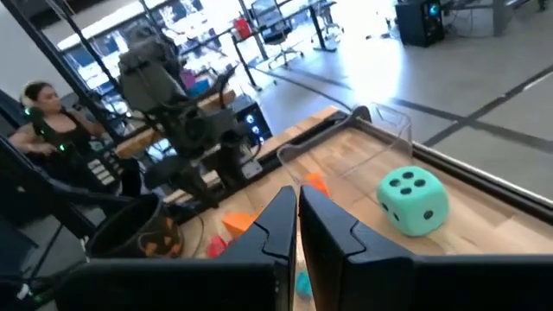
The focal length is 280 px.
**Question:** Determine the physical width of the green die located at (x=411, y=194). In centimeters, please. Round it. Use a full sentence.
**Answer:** A grasp on the green die located at (x=411, y=194) requires a jaw opening of about 10 centimetres.

